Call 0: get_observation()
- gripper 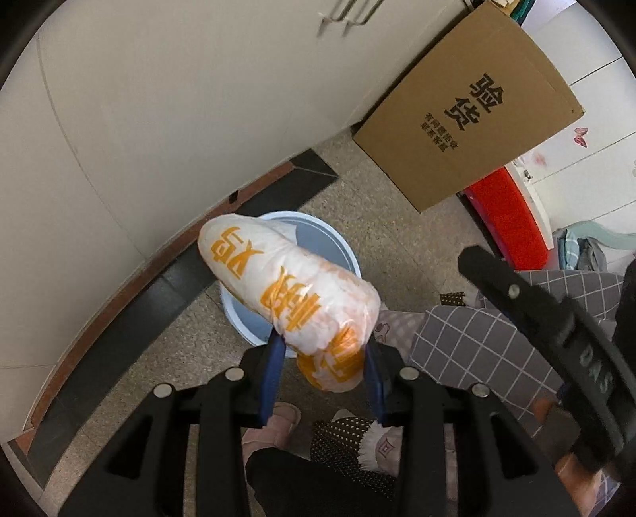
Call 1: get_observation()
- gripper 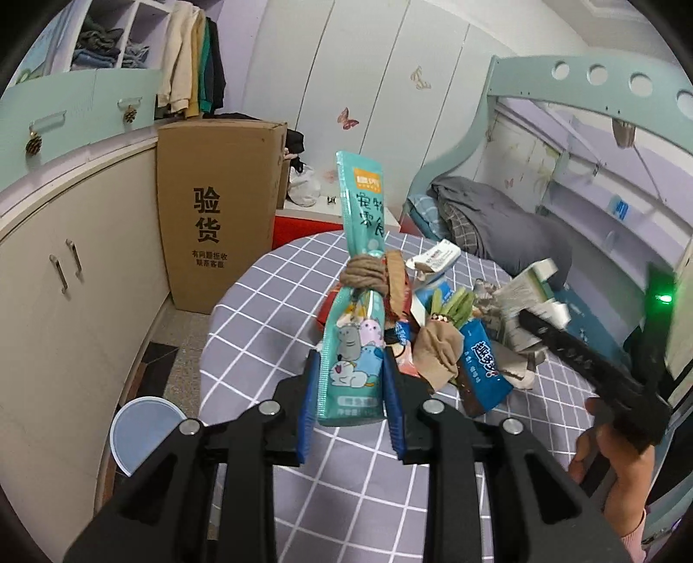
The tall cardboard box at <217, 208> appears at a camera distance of 84.2cm.
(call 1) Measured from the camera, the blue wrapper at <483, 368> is 22.9cm away.
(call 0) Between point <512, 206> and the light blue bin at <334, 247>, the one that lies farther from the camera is point <512, 206>.
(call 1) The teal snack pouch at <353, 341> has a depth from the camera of 11.4cm.
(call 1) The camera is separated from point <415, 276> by 27.7cm.
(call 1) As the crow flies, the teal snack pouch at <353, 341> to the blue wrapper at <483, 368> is 18.1cm.
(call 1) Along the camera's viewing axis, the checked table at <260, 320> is 25.5cm out.
